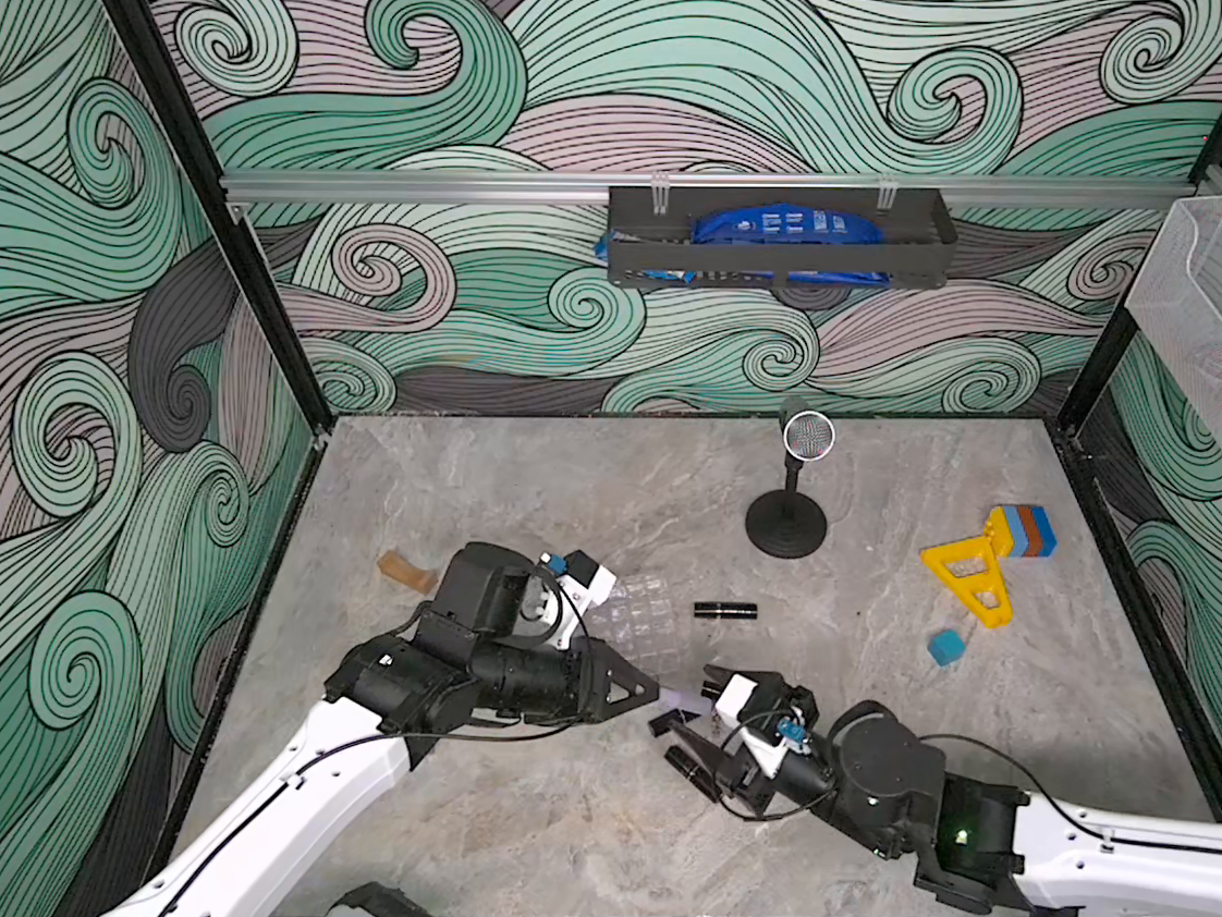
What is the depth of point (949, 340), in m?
1.188
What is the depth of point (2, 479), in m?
0.675
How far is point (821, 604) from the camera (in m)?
1.026
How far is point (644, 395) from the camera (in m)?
1.252
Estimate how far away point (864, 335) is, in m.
1.180
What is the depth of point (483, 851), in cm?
82.7
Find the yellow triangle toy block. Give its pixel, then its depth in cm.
(973, 567), 106.5 cm
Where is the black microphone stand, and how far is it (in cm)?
(786, 523), 109.2 cm
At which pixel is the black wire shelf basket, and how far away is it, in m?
(669, 237), 0.959 m
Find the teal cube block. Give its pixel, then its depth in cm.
(946, 648), 97.2 cm
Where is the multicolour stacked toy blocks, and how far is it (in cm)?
(1030, 532), 107.0 cm
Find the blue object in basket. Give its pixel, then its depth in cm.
(750, 225), 94.5 cm
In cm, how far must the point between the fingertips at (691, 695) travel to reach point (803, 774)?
12.6
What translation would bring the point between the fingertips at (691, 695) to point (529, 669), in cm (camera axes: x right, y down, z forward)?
-13.1, -4.0, -7.1
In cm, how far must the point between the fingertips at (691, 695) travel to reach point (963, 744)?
22.9
